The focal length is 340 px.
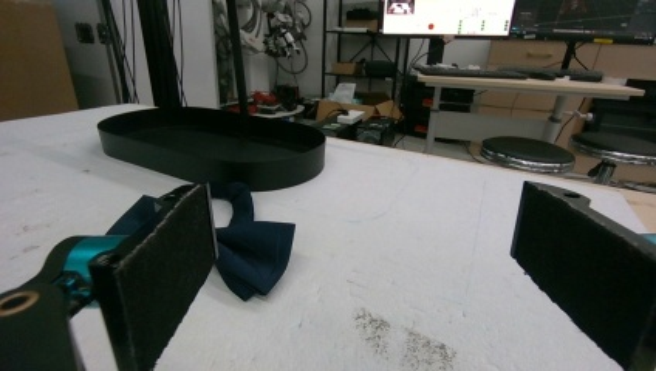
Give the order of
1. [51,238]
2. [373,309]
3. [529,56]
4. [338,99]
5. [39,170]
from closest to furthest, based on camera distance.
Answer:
[373,309]
[51,238]
[39,170]
[529,56]
[338,99]

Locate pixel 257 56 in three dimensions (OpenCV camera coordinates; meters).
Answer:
(-0.659, -1.212, 3.161)

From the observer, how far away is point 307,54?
135.44 inches

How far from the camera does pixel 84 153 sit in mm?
389

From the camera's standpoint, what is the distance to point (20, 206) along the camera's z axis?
27.0 centimetres

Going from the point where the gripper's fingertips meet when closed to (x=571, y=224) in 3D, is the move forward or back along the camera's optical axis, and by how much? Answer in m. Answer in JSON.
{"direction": "back", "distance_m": 0.036}

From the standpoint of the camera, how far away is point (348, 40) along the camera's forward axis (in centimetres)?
332.1

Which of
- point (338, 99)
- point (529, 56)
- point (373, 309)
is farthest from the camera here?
point (338, 99)

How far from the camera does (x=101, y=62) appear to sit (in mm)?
2025

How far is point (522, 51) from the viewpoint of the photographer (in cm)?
215.0

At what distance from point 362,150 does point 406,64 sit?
292.8 centimetres

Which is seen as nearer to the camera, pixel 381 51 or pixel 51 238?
pixel 51 238

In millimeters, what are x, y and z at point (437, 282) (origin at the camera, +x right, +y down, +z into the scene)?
(66, 59, 204)

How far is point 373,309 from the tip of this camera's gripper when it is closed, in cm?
9.3

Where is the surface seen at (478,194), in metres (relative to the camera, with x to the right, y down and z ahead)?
(0.147, 0.009, 0.325)

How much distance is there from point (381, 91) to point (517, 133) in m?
1.573

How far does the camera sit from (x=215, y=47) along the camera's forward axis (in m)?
2.872

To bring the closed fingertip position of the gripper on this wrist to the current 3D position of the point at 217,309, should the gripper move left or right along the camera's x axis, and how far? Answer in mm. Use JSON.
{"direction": "left", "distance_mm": 67}

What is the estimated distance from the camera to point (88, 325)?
0.537ft

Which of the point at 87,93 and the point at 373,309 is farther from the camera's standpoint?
the point at 87,93

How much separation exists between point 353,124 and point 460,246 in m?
1.612

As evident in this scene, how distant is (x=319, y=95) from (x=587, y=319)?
3.594 metres

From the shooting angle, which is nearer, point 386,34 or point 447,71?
point 447,71

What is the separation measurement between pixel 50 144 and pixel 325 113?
247.3cm

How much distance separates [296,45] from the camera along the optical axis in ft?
10.889

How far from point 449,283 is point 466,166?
0.230 metres

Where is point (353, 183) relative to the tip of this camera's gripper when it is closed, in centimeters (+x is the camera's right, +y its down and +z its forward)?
(1.7, -0.8, 22.6)
